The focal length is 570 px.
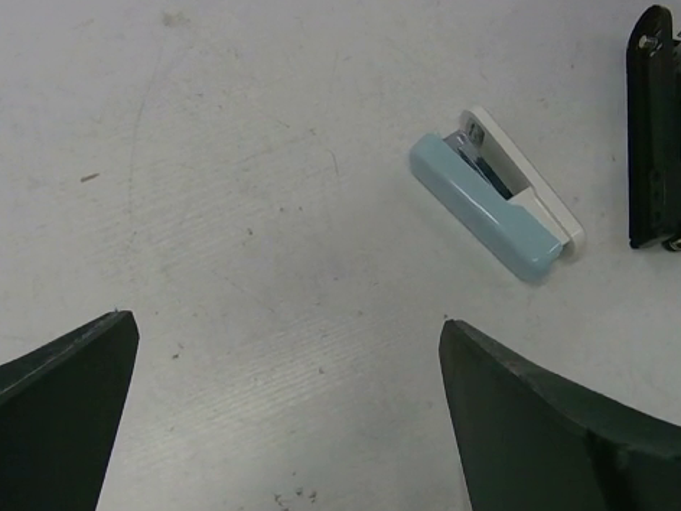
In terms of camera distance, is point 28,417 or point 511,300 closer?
point 28,417

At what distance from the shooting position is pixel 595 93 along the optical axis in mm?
371

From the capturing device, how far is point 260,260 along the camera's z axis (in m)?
0.336

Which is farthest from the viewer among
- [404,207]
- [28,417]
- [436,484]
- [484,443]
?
[404,207]

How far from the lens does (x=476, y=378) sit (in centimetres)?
11.8

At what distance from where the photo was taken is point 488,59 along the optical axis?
1.246 ft

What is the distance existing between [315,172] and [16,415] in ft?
0.917

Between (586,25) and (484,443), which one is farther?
(586,25)

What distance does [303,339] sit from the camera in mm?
321

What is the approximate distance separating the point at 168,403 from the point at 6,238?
0.150 metres

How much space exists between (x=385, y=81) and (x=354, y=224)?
0.103 meters

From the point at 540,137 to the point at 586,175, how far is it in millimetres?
36

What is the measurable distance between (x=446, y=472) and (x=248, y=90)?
0.263 m

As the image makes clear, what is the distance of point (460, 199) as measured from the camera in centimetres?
32.4

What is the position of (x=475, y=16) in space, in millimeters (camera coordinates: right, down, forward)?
(91, -162, 391)

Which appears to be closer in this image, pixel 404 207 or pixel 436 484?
pixel 436 484

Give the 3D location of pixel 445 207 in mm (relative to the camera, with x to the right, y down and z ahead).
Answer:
(62, -29, 347)

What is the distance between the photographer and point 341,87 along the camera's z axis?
1.227 ft

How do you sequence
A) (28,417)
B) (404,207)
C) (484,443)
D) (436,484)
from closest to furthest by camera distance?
(28,417), (484,443), (436,484), (404,207)

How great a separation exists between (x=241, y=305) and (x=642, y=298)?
0.746 feet

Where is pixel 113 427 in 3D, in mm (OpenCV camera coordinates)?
(-55, 42, 133)

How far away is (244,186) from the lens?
1.153ft

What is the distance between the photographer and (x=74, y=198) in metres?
0.349
